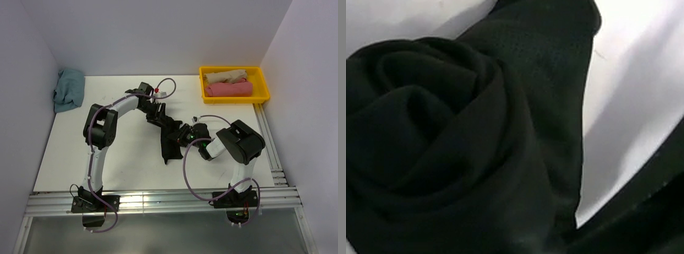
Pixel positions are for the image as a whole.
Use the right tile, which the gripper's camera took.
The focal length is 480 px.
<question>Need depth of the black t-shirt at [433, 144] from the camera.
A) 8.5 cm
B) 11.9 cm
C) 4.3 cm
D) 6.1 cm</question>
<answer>B</answer>
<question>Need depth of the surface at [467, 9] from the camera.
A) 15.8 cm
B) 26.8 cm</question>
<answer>A</answer>
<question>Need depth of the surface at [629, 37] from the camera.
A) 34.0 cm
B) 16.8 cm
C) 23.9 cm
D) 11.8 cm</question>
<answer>C</answer>
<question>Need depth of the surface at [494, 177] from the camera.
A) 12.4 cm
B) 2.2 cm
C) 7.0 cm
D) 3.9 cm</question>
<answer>A</answer>
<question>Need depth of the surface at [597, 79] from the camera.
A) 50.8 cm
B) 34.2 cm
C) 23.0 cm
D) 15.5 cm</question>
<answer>C</answer>
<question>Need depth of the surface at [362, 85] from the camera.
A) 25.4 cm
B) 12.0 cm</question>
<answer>B</answer>
